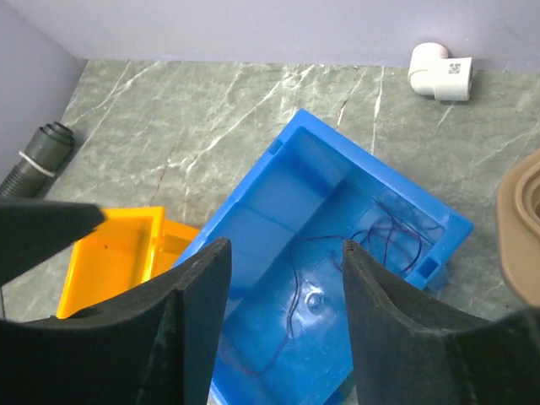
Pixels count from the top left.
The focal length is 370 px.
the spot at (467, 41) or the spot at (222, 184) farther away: the spot at (222, 184)
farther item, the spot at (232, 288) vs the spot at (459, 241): the spot at (232, 288)
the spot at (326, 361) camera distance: 13 inches
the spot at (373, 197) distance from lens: 13 inches
